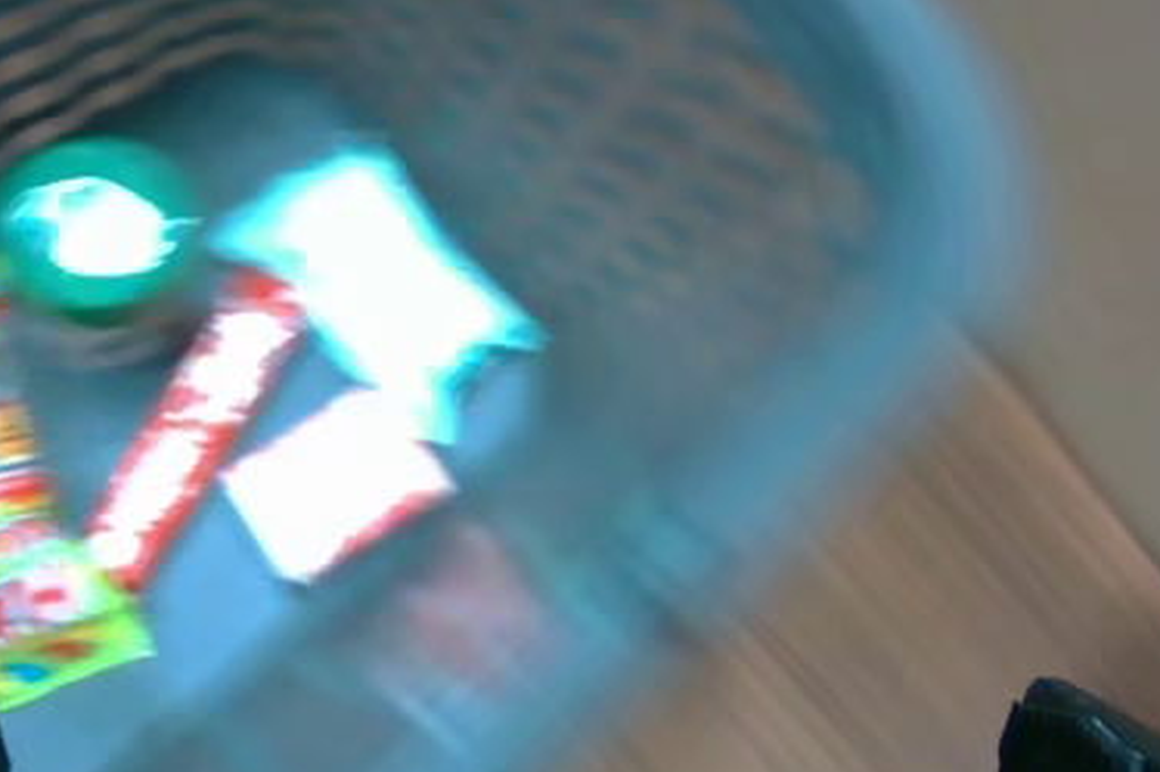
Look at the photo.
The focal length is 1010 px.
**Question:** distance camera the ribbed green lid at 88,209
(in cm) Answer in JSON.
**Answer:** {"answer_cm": 34.6}

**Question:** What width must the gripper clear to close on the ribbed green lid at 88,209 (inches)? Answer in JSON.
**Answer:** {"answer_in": 2.6}

